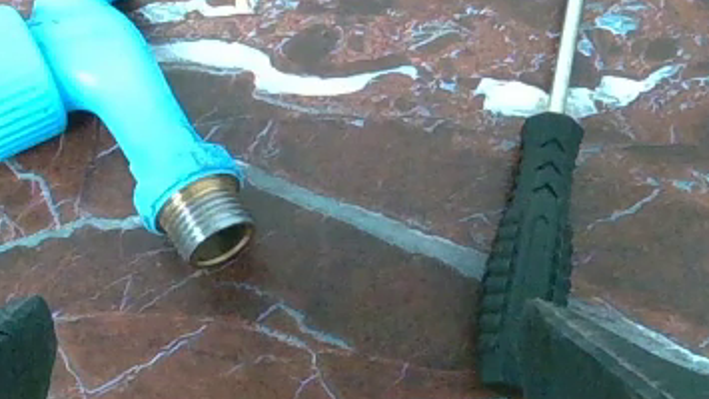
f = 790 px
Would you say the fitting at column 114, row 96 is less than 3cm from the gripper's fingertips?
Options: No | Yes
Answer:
No
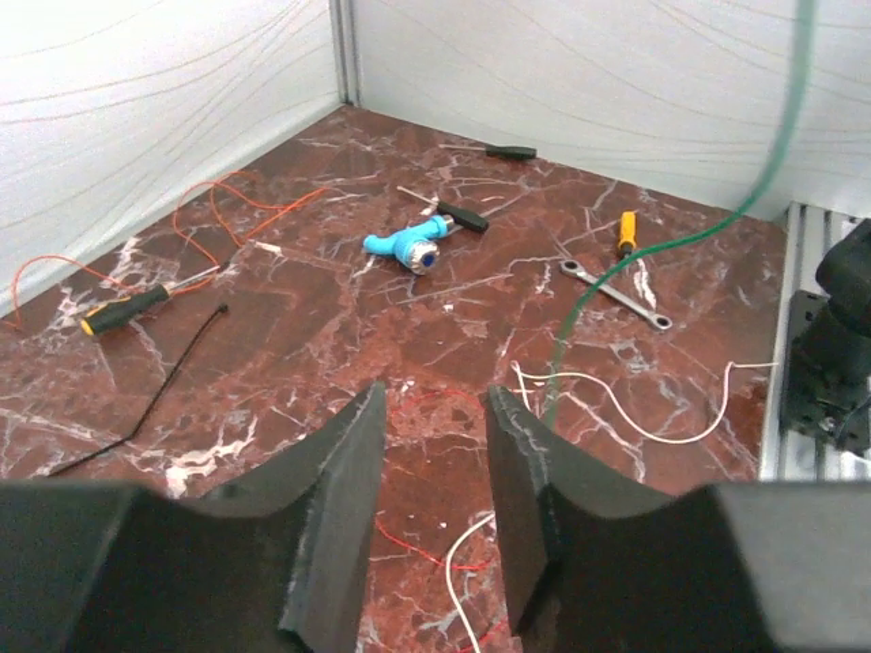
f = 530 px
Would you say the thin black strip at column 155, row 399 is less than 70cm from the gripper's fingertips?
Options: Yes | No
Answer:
Yes
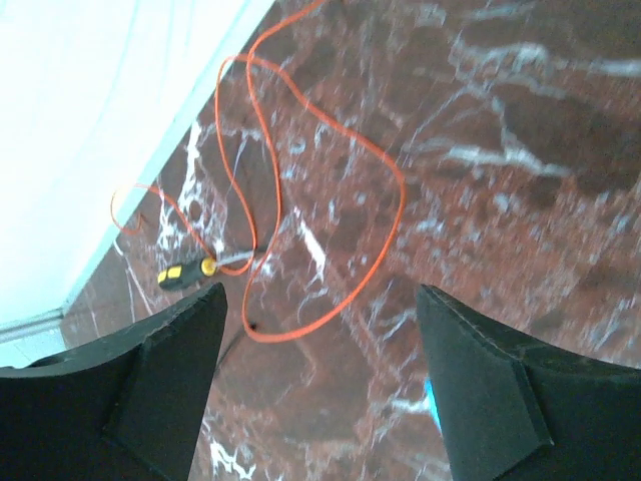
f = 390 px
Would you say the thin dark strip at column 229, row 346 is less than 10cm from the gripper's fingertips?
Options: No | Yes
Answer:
No
